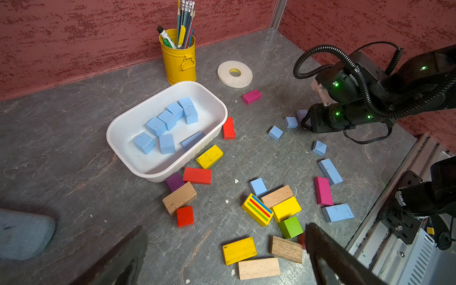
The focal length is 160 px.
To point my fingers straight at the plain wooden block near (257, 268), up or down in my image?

down

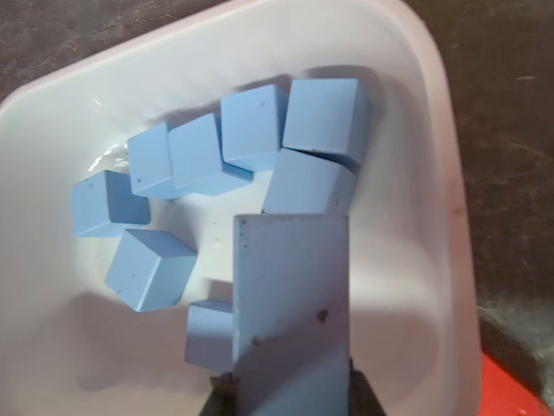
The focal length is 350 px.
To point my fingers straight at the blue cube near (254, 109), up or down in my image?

up

